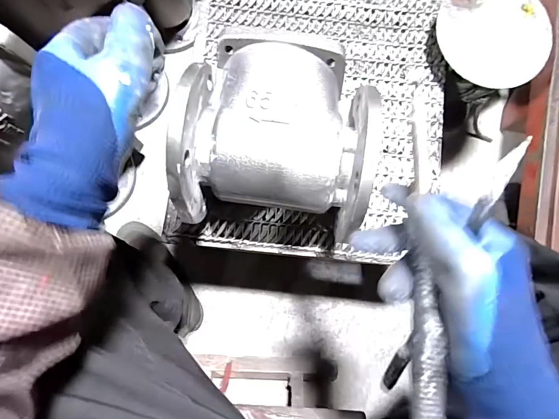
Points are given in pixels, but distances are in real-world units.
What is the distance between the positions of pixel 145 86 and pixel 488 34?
0.496 metres

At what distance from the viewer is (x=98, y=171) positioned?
20.7 centimetres

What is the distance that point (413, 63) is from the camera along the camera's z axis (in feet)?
1.687

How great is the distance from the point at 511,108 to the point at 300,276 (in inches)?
22.12

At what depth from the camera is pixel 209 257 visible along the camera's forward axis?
2.177 ft

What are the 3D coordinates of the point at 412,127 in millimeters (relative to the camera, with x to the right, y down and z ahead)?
(201, -123, 502)

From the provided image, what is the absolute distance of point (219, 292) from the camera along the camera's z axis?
658 millimetres

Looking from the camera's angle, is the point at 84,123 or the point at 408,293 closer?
the point at 84,123

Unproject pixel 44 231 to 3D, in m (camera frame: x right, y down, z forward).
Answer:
(-0.126, 0.012, 0.183)

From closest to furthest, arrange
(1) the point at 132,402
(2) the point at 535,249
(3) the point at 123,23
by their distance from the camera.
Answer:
(3) the point at 123,23 < (1) the point at 132,402 < (2) the point at 535,249

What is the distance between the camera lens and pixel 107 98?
20.3 centimetres

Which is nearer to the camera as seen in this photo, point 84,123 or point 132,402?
point 84,123

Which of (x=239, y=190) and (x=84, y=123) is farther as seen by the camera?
(x=239, y=190)

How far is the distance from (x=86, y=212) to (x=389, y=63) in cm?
48.1

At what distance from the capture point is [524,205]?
22.81 inches

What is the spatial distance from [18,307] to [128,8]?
0.659ft

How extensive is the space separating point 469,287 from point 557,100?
2.022 ft

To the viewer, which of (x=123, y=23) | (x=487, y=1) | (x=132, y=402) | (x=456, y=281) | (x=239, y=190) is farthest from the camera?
(x=487, y=1)

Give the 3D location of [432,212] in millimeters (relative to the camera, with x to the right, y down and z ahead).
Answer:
(99, 2, 214)

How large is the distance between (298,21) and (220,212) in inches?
12.70

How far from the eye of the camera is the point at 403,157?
19.54 inches

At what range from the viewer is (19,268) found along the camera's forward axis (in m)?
0.190

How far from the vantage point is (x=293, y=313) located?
0.658 metres
